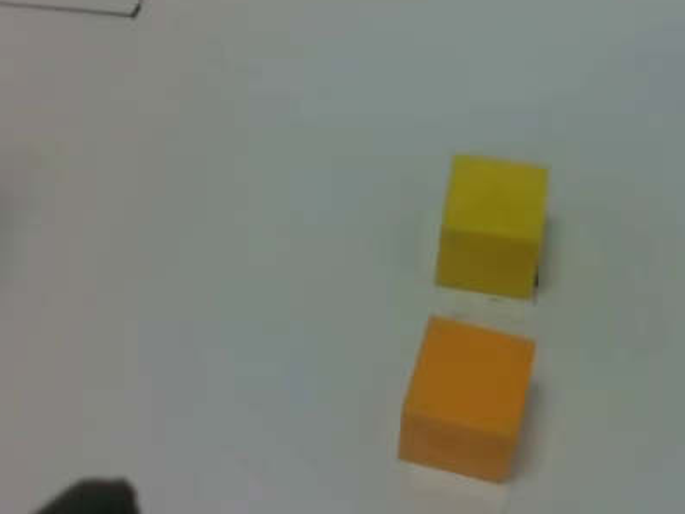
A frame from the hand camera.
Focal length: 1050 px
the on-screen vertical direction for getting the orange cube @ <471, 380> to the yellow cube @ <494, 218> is up
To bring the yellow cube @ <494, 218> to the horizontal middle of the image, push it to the left.
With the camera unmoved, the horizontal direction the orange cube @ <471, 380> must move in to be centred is left.
